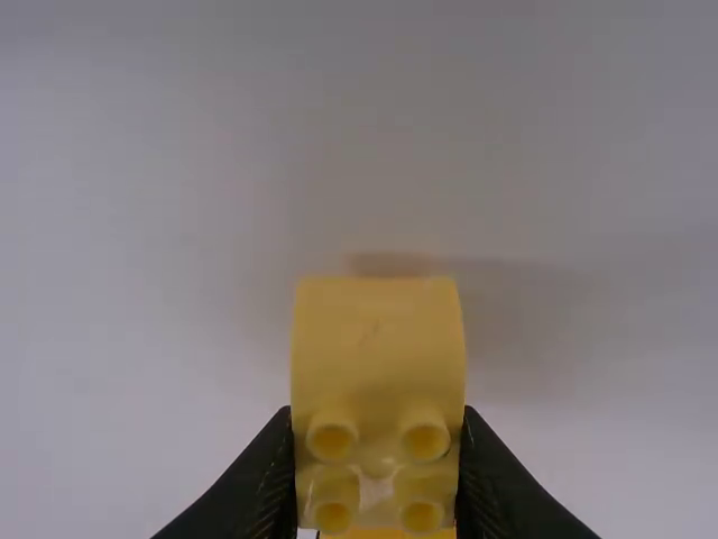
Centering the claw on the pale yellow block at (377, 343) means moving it 0.1 cm right and 2.6 cm up.
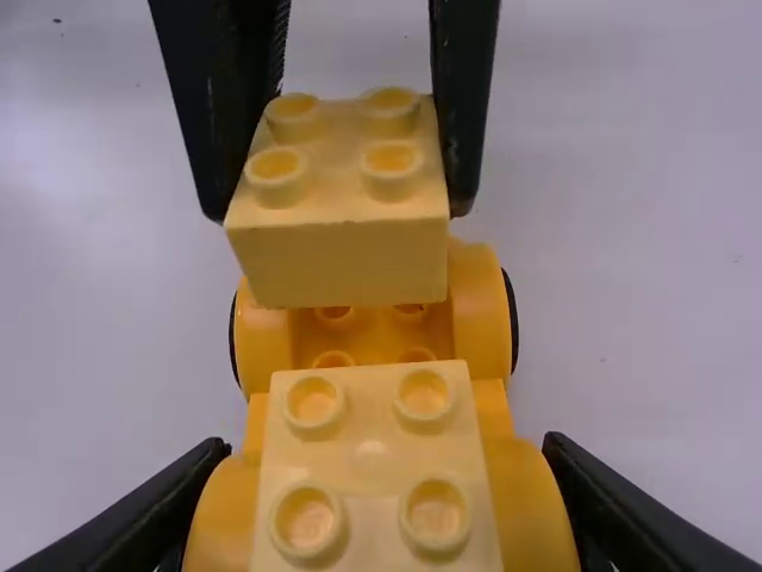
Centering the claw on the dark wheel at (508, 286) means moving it 2.7 cm right and 2.8 cm up.
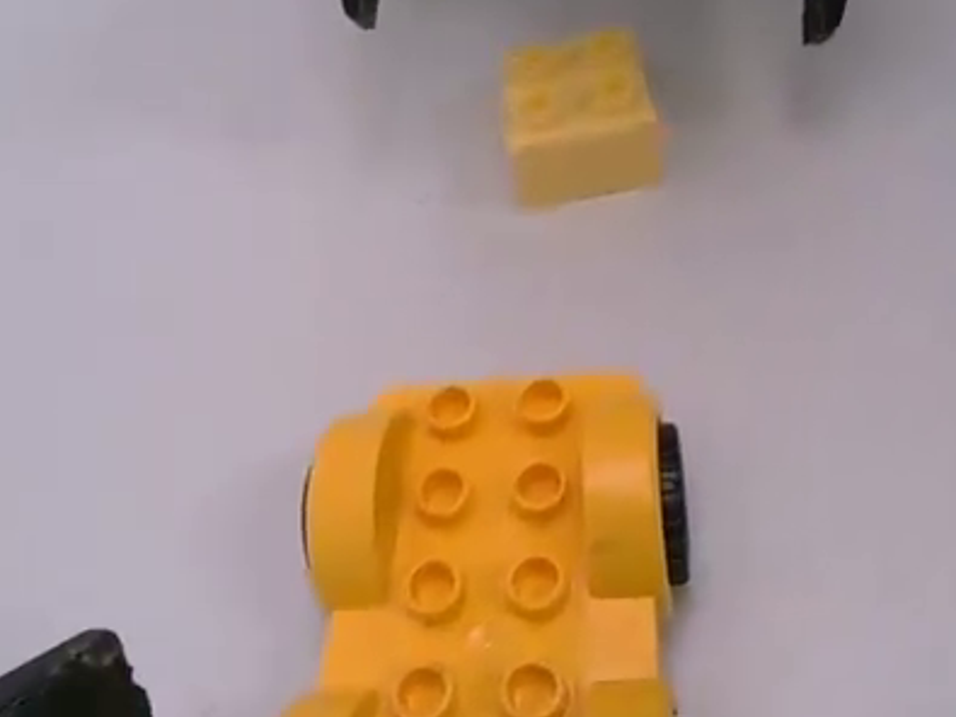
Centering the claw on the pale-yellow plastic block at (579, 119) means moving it 0.1 cm left and 2.6 cm up.
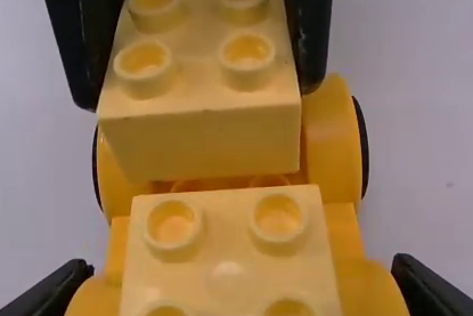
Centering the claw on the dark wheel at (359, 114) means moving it 2.8 cm right and 2.8 cm up.
